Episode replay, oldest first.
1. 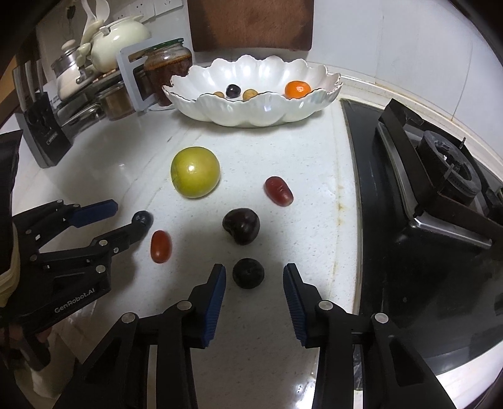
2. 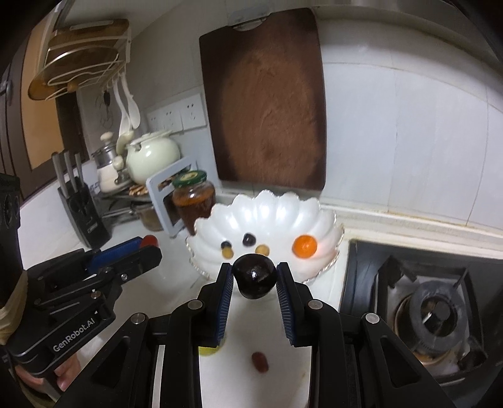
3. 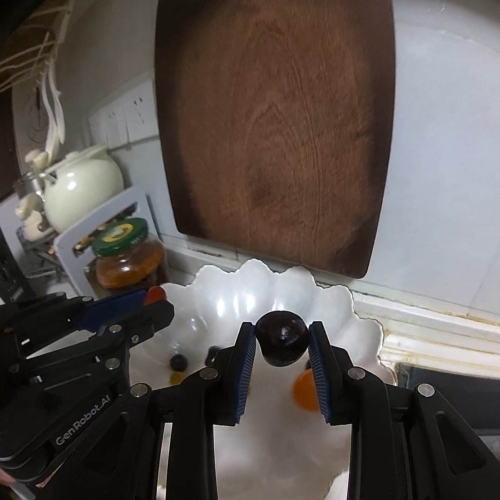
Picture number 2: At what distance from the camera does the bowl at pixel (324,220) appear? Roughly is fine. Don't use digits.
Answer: thirty-eight centimetres
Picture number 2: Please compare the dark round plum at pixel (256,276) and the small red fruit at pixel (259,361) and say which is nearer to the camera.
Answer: the dark round plum
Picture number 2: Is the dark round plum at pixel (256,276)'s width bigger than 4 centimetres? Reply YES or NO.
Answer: NO
